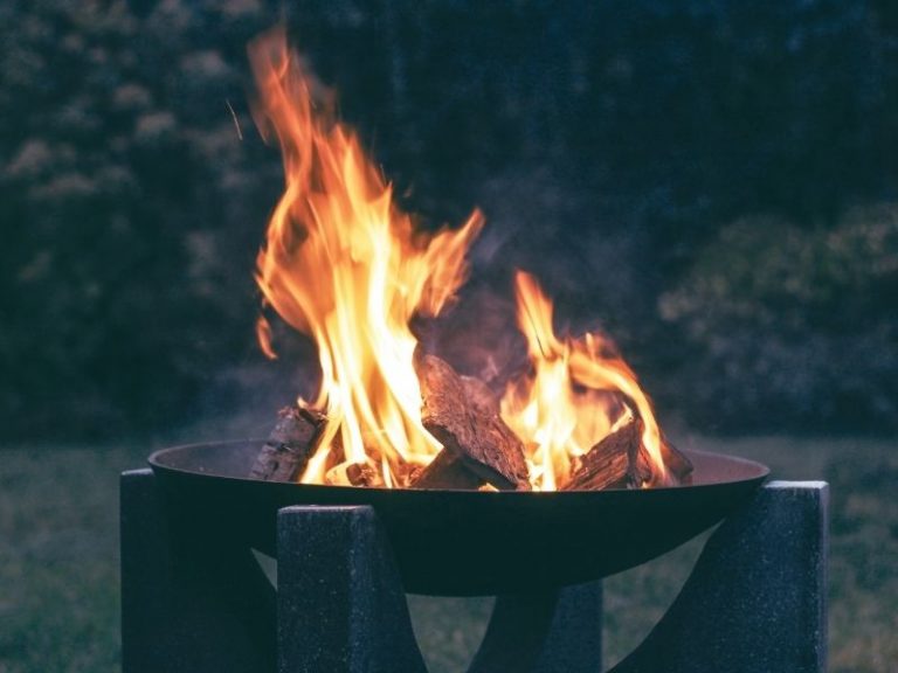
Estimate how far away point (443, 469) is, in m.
2.645
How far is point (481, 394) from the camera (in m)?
3.197
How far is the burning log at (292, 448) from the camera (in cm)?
283.0
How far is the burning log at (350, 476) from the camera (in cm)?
282.4
